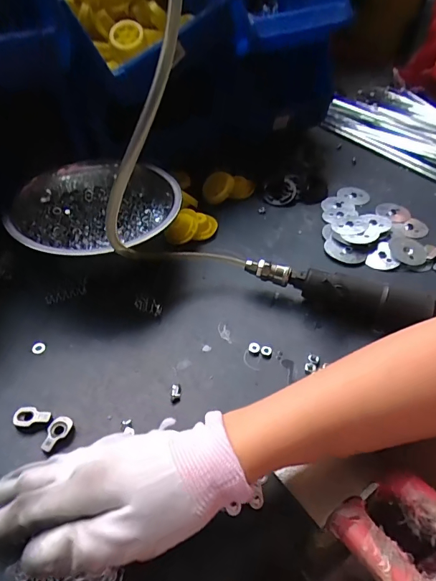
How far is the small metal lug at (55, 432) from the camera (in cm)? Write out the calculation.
Endpoints: (40, 448), (70, 418)
True size ~ 3.4 cm
Size in the image = sqrt((70 - 40)**2 + (448 - 418)**2) = 42 px
Focal length ~ 410 px
Distance = focal length * true size / size in the image = 410 * 3.4 / 42 = 33.2 cm
